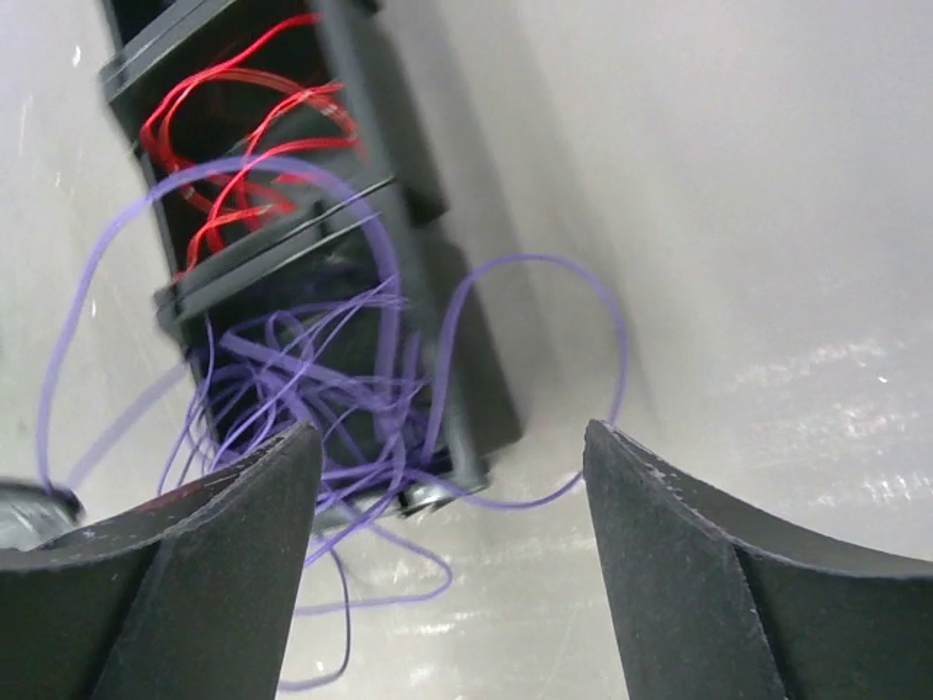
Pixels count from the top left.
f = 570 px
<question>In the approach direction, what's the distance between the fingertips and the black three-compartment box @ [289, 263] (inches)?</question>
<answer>4.0</answer>
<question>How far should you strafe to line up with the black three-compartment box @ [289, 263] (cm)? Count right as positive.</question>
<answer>-7.0</answer>
